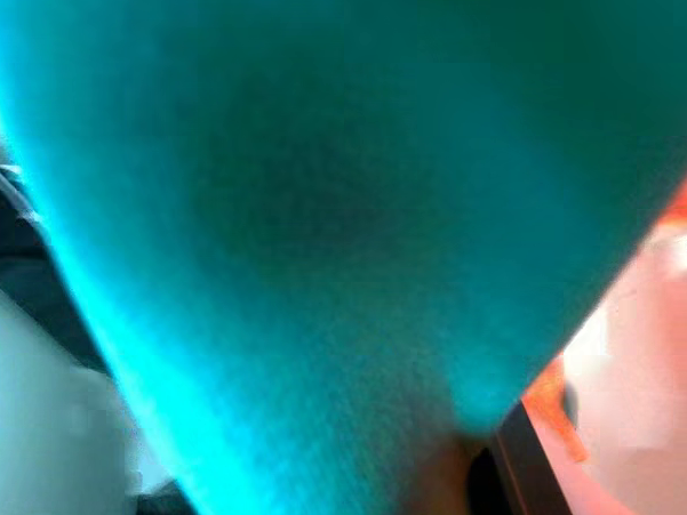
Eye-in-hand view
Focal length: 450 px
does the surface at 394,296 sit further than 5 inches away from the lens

No

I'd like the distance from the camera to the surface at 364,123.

2.1 inches

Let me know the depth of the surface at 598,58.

2.4 inches

